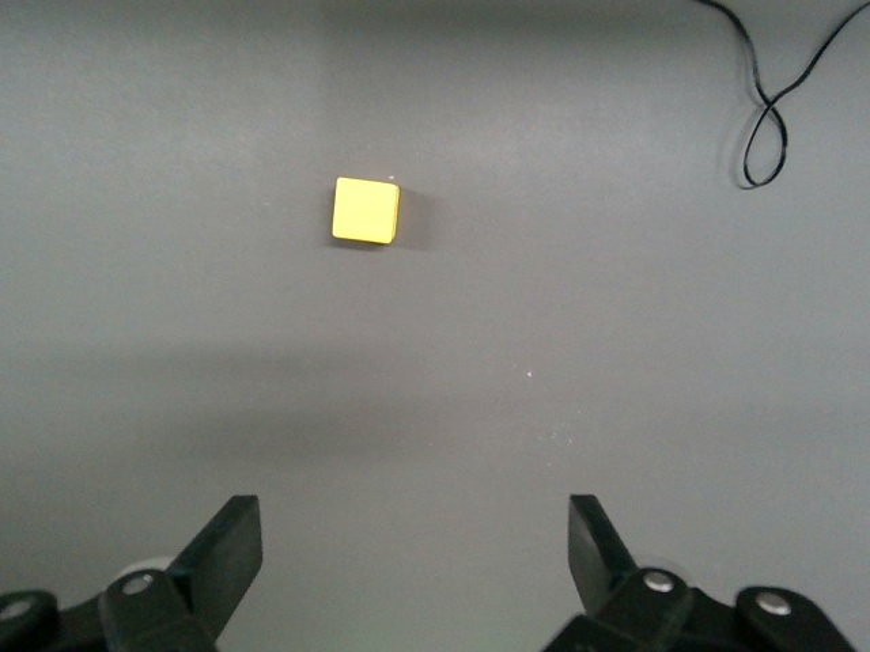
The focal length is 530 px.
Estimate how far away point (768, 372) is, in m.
0.539
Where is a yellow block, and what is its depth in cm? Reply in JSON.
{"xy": [367, 204], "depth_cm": 44.4}
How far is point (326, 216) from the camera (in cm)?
49.5
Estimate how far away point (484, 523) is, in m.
0.568
